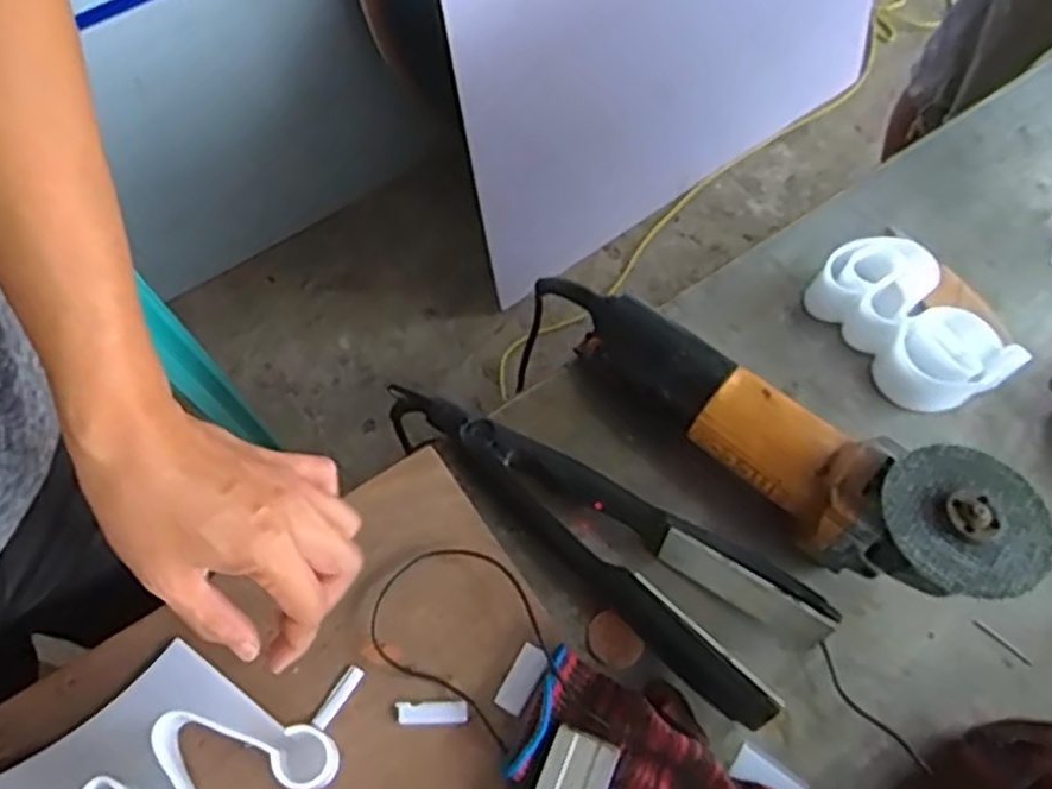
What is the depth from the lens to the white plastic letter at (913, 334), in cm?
59.1
